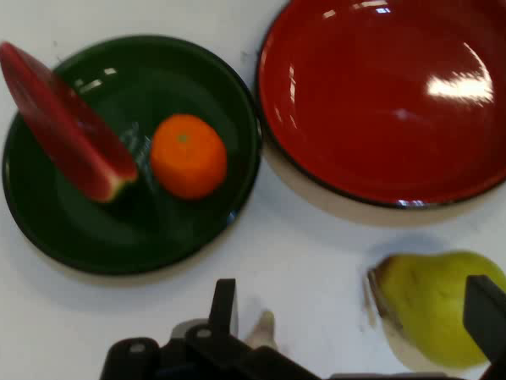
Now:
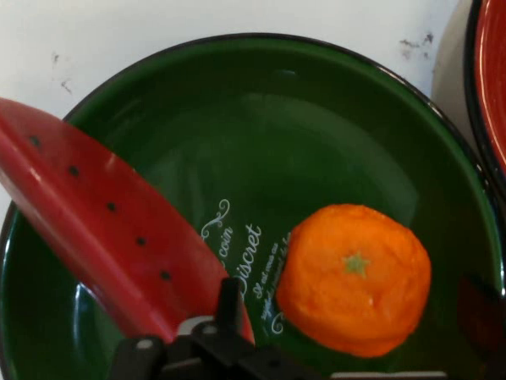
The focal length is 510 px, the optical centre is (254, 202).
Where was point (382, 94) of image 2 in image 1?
[218, 71]
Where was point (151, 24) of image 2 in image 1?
[111, 31]
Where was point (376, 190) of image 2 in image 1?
[215, 122]
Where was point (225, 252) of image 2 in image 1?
[132, 149]
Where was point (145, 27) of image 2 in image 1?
[107, 32]
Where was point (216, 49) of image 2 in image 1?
[138, 42]
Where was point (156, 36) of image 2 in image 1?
[112, 37]
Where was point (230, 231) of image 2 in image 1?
[136, 138]
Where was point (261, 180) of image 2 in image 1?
[156, 114]
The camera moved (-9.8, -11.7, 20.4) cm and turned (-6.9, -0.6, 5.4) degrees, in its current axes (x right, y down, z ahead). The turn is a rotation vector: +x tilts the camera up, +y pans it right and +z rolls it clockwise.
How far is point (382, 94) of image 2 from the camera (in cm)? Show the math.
In image 1: (218, 71)
Lens distortion: small
With the camera's turn undone = (218, 71) rotated by (6.9, 0.6, -5.4) degrees = (206, 7)
Shift in x = 206 − 382 = -176 px
Pixels from centre = 206 − 254 = -48 px
Depth = (focal length × move right − pixels from centre × move ahead) / shift = (510 × (-9.8) − (-48) × 20.4) / (-176) = (-4998 − (-979.2)) / (-176) = -4018.8 / (-176) = 22.8 cm
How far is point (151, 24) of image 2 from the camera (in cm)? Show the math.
In image 1: (111, 31)
Lens distortion: small
With the camera's turn undone = (111, 31) rotated by (6.9, 0.6, -5.4) degrees = (91, -25)
Shift in x = 91 − 151 = -60 px
Pixels from centre = 91 − 254 = -163 px
Depth = (focal length × move right − pixels from centre × move ahead) / shift = (510 × (-9.8) − (-163) × 20.4) / (-60) = (-4998 − (-3325.2)) / (-60) = -1672.8 / (-60) = 27.9 cm
